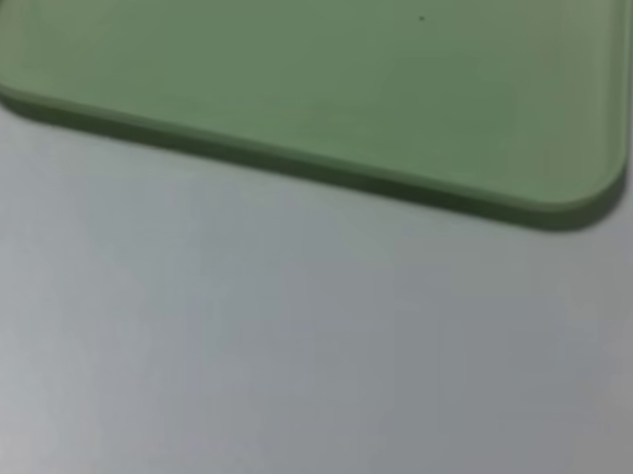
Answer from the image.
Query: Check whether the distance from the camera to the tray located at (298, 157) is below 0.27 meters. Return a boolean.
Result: false
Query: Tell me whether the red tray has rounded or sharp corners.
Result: Rounded, but the tray is green, not red.
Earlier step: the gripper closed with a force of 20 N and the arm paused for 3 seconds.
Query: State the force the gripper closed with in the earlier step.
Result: The gripper closed with a force of 20 N.
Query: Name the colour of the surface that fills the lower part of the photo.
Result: Light grey
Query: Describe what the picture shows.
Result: Part of an empty-looking green tray with a raised rim and rounded corners sits on a plain, pale grey surface.
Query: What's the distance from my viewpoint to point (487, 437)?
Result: 0.365 meters
